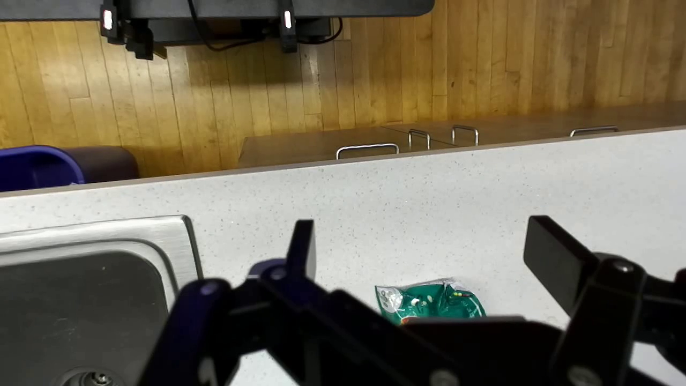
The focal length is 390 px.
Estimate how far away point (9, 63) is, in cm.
112.5
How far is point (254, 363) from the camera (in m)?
0.543
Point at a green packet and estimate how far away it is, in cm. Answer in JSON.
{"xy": [437, 298], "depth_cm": 54.4}
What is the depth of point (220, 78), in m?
1.258
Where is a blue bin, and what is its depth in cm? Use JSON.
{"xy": [36, 166], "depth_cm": 99.9}
